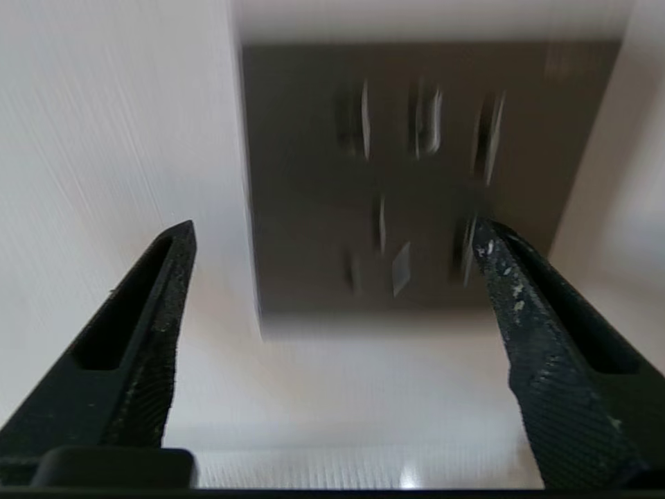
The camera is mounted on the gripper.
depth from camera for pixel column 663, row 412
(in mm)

69 mm

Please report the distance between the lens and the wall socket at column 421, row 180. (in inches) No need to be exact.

5 in

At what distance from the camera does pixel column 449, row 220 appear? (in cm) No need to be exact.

14 cm

